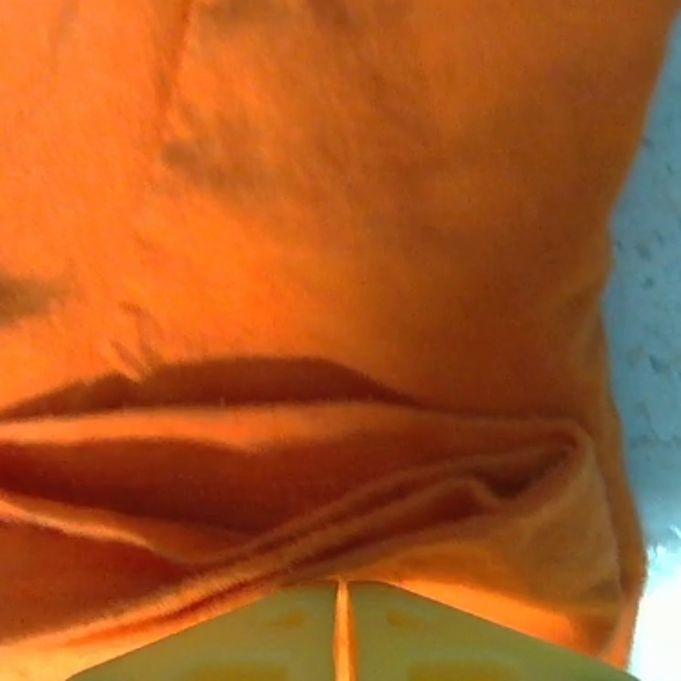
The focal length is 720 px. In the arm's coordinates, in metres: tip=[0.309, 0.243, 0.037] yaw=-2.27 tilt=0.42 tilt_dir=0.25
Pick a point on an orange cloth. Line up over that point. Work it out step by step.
Orange cloth: at (177, 228)
Where the gripper would land: (393, 534)
Offset right in the picture ≈ -0.029 m
Offset up in the picture ≈ 0.049 m
Picture right, in the arm's axes = (cos(yaw), sin(yaw)) = (cos(-2.27), sin(-2.27)) = (-0.644, -0.765)
Picture up, in the arm's axes = (-sin(yaw), cos(yaw)) = (0.765, -0.644)
Move = offset right * picture right + offset up * picture up = -0.029 * (-0.644, -0.765) + 0.049 * (0.765, -0.644) = (0.056, -0.009) m
New position = tip + move = (0.309, 0.243) + (0.056, -0.009) = (0.365, 0.234) m
Length of the move = sqrt(0.056^2 + (-0.009)^2) = 0.057 m
Lined up before the move (within 0.02 m)? 0.057 >= 0.02, so no
